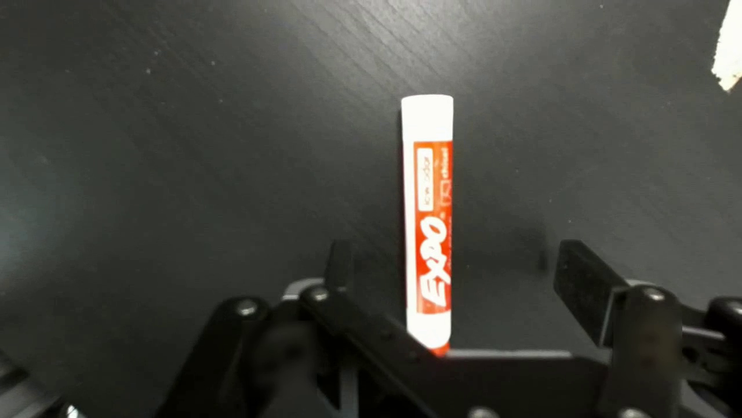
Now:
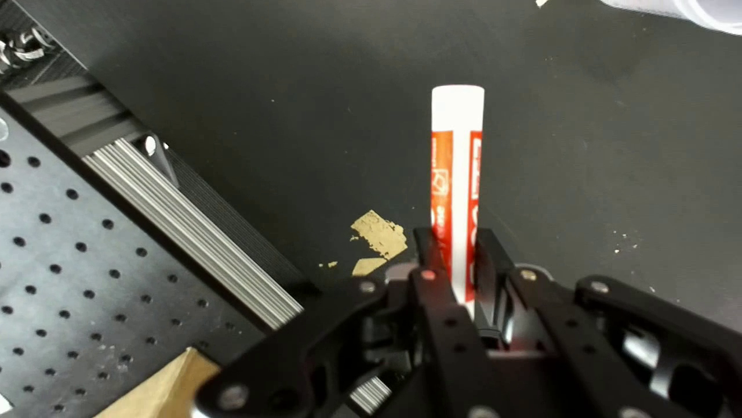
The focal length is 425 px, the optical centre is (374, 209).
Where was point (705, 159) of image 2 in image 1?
out of view
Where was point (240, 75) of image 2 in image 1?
[225, 281]
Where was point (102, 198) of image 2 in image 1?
out of view
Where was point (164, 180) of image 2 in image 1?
out of view
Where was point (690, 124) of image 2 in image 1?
out of view
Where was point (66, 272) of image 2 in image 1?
out of view
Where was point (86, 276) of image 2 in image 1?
out of view
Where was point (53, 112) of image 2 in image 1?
out of view
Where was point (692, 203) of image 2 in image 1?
out of view
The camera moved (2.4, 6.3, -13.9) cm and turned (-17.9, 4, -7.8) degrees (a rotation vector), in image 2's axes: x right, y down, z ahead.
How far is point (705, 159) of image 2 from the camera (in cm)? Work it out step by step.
In image 1: out of view, so can't triangulate
Estimated depth ≈ 36.0 cm
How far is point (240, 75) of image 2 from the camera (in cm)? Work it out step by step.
In image 1: (225, 281)
Lens distortion: small
Without the rotation = (225, 281) rotated by (17.9, -4, 7.8) degrees = (191, 124)
Parallax in x = 191 - 240 = -49 px
Pixels from centre = 191 - 374 = -183 px
Depth = (focal length * move right - pixels from centre * move ahead) / parallax = (425 * 2.4 - (-183) * (-13.9)) / (-49) = (1020 - 2543.7) / (-49) = -1523.7 / (-49) = 31.1 cm
